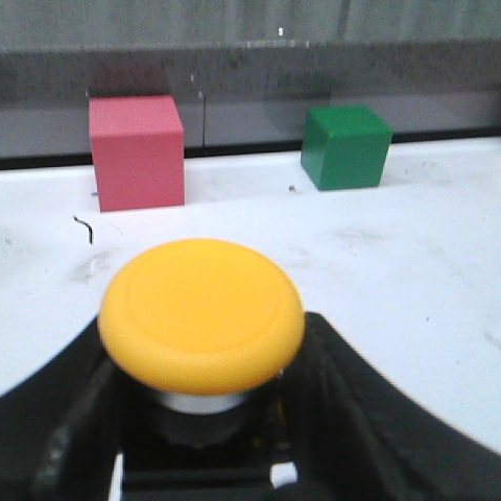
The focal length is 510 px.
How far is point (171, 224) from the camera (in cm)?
34.2
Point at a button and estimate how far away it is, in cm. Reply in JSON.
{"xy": [201, 317], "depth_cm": 9.0}
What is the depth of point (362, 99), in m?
0.422
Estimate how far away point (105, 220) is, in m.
0.344
